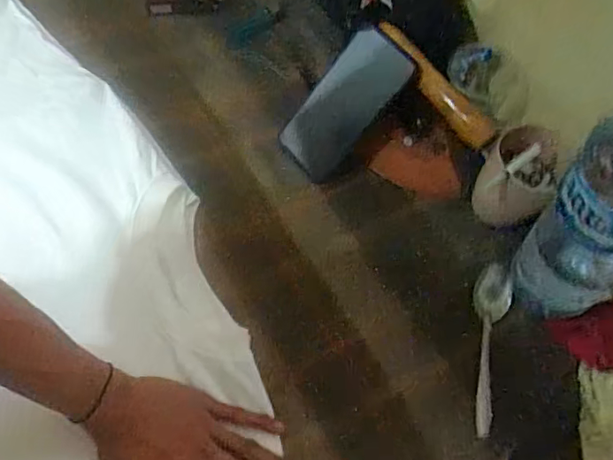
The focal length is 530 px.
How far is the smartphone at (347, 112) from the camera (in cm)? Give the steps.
Edge pixels: (395, 44), (298, 164)
Actual size across the view ~ 17.6 cm
Apparent size = sqrt((395 - 298)**2 + (164 - 44)**2) = 154 px
Distance from the camera = focal length * actual size / apparent size = 530 * 17.6 / 154 = 60.6 cm
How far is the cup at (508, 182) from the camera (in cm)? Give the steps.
Edge pixels: (514, 126), (514, 224)
Actual size across the view ~ 10.3 cm
Apparent size = 224 - 126 = 98 px
Distance from the camera = focal length * actual size / apparent size = 530 * 10.3 / 98 = 55.7 cm
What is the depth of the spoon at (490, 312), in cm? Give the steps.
Edge pixels: (489, 263), (489, 433)
Actual size across the view ~ 16.9 cm
Apparent size = 433 - 263 = 170 px
Distance from the camera = focal length * actual size / apparent size = 530 * 16.9 / 170 = 52.7 cm
